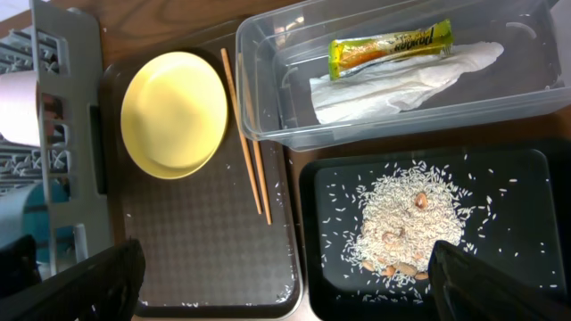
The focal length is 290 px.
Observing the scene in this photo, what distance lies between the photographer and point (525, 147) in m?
0.302

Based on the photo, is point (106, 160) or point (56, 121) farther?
point (106, 160)

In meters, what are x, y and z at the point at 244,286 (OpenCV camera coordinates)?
(-0.052, 0.174, 0.393)

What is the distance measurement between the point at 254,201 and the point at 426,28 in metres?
0.289

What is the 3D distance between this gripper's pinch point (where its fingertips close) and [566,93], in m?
0.253

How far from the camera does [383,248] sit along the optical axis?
0.341 metres

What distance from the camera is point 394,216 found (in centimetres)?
33.9

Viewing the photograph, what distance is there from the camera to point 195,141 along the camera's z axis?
1.393 feet

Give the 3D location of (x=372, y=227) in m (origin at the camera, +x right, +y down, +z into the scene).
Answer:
(0.107, 0.082, 0.346)

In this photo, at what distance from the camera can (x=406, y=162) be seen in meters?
0.338

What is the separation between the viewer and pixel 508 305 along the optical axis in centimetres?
6.3

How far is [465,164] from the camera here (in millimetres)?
319

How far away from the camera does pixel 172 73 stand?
0.439m

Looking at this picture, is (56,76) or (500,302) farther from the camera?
(56,76)

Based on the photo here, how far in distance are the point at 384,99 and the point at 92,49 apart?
0.479m

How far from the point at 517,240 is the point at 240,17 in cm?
43.4

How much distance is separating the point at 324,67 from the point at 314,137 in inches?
4.39

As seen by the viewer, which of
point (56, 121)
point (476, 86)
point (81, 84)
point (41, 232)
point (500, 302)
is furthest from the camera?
point (81, 84)

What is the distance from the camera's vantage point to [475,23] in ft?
1.030

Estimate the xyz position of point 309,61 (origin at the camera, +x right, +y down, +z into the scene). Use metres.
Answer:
(0.034, -0.126, 0.373)

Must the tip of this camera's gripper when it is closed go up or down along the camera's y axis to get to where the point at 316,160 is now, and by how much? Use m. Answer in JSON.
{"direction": "up", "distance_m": 0.033}

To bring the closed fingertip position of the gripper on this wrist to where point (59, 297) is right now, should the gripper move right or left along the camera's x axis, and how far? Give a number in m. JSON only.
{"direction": "left", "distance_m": 0.048}

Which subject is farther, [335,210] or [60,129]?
[60,129]

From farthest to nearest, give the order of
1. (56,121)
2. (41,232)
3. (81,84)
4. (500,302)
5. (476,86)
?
(81,84), (56,121), (41,232), (476,86), (500,302)

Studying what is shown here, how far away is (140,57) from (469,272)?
1.682ft

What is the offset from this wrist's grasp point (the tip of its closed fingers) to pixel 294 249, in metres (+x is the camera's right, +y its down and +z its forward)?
(0.016, 0.081, 0.278)

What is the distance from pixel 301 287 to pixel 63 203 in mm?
344
